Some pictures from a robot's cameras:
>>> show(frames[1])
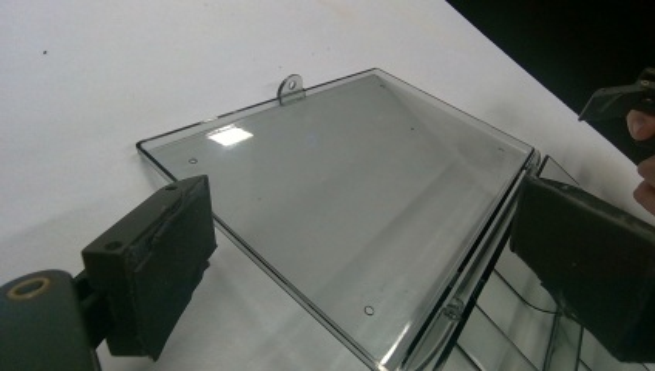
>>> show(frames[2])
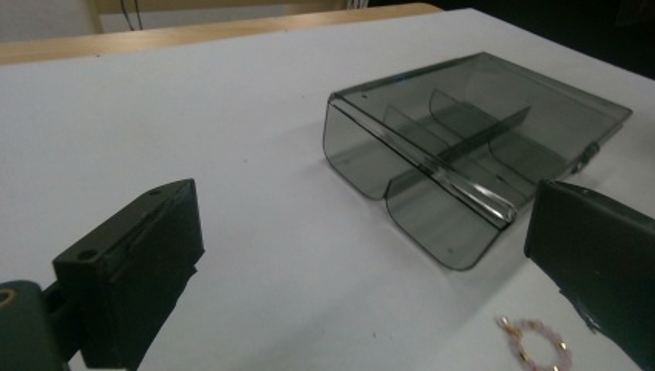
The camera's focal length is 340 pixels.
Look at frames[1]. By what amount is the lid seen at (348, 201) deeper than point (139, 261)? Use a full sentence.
The extra depth of the lid seen at (348, 201) over point (139, 261) is 4.3 in.
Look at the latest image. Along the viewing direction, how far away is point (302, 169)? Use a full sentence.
Relative to the camera, point (302, 169) sits at a depth of 8.9 in.
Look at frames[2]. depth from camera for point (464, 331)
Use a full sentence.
The distance from the camera to point (464, 331) comes out to 6.1 in.
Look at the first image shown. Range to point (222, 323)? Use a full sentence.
As far as I can tell, point (222, 323) is 4.5 in from the camera.
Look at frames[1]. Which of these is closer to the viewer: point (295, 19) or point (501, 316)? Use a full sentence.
Of point (295, 19) and point (501, 316), the shallower in depth is point (501, 316).
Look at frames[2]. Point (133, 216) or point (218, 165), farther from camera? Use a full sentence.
Between point (133, 216) and point (218, 165), the one lying at greater depth is point (218, 165).
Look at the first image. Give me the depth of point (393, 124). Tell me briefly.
The scene depth at point (393, 124) is 9.0 in.
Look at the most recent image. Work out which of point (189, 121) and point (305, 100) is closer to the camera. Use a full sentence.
Of point (189, 121) and point (305, 100), the lower depth value goes to point (189, 121).
